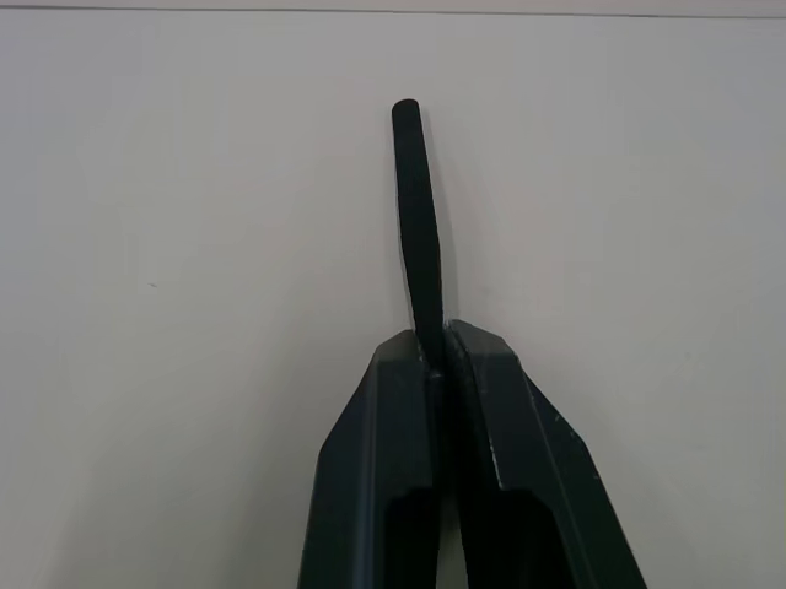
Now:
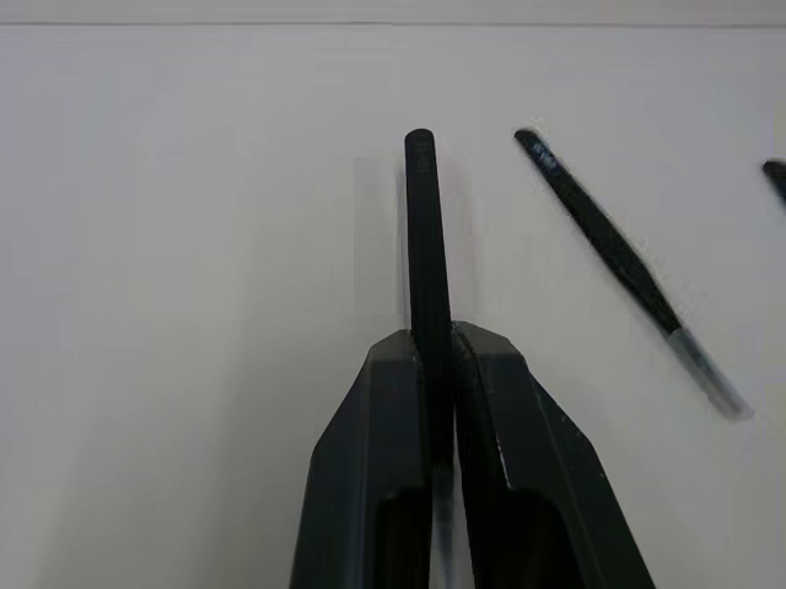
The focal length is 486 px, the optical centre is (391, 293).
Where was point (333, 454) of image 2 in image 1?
on the gripper
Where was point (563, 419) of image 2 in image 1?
on the gripper
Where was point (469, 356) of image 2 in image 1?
on the gripper
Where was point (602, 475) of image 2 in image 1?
on the gripper
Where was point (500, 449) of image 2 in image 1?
on the gripper
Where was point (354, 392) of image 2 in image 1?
on the gripper
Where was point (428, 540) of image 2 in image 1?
on the gripper
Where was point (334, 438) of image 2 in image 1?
on the gripper
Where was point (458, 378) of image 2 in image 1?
on the gripper
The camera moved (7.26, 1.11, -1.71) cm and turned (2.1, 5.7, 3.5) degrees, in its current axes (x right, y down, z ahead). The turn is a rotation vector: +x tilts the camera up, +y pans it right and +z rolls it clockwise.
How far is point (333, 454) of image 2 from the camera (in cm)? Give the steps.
Match in image 1: it moves with the camera, so can't triangulate
Depth by eye ≈ 6.3 cm
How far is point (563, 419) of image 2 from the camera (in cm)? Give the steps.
Match in image 1: it moves with the camera, so can't triangulate
Depth by eye ≈ 6.7 cm
